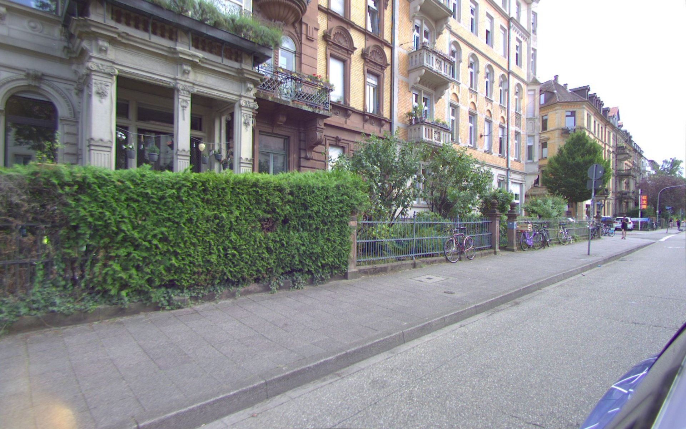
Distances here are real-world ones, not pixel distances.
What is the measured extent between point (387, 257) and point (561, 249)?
9427 millimetres

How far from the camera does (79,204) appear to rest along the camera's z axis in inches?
171

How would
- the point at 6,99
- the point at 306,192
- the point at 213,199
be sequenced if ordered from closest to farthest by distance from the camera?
the point at 213,199 → the point at 306,192 → the point at 6,99

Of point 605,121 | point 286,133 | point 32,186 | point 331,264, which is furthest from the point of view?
point 605,121

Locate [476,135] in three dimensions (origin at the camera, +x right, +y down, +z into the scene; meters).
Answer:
(9.55, -5.00, 24.61)

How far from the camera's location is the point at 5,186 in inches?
155

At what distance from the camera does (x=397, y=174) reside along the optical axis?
1044cm

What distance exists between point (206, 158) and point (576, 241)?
59.8 ft

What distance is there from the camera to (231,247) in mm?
5633

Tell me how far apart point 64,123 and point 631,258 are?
19.4 metres

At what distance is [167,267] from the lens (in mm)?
5023

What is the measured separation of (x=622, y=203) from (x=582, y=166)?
38.6 m

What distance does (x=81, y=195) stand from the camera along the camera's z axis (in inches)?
173

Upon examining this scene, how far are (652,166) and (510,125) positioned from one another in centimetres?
7714

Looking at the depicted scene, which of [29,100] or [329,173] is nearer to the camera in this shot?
[329,173]

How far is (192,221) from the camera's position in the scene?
5.24 meters

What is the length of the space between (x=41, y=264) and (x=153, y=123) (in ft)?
23.6

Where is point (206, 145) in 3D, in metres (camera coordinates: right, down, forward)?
(-4.22, -2.01, 11.36)

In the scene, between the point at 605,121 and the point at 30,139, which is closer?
the point at 30,139

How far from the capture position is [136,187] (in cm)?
471

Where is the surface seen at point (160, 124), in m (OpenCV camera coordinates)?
(-6.45, -2.99, 12.87)

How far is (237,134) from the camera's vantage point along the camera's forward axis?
33.4 ft

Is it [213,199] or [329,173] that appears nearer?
[213,199]
